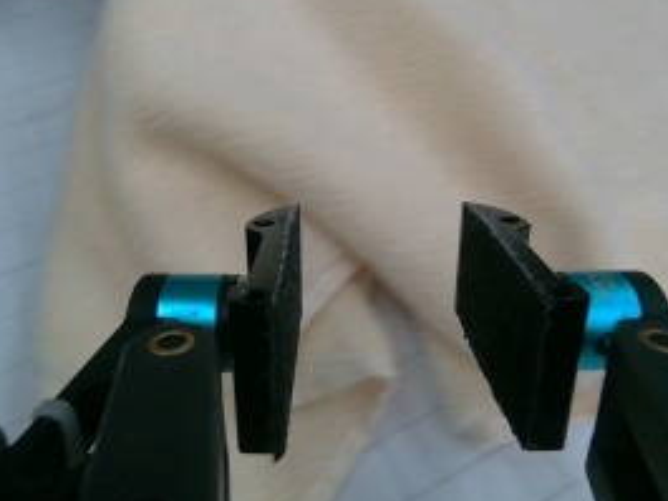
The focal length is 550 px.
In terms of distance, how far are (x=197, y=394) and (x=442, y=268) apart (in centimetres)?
13.3

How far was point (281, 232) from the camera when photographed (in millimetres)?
91

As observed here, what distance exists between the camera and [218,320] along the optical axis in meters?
0.078

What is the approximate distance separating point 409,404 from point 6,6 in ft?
0.964

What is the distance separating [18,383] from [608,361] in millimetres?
181

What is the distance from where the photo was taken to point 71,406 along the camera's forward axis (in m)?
0.064

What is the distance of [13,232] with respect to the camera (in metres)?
0.213

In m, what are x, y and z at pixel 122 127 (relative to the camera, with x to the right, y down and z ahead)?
(-0.062, -0.037, 0.159)

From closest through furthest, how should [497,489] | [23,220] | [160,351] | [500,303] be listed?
1. [160,351]
2. [500,303]
3. [497,489]
4. [23,220]

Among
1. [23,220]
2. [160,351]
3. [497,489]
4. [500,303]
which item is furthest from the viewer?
[23,220]

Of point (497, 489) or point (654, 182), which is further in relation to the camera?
point (654, 182)

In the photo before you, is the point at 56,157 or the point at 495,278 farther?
the point at 56,157

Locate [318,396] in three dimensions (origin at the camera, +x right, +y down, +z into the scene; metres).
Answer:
(-0.005, 0.049, 0.185)

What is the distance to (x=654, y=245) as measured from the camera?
8.71 inches

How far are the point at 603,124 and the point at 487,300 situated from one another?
0.624 ft

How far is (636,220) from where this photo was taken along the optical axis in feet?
0.744

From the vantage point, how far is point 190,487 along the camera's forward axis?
0.162 feet

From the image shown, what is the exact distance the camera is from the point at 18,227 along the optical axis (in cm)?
21.4

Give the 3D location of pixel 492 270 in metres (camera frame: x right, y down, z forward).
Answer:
(0.028, 0.003, 0.096)

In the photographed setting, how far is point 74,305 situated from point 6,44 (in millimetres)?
165

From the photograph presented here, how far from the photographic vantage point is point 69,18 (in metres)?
0.283

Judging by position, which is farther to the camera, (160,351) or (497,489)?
(497,489)

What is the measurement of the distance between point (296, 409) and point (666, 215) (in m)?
0.172
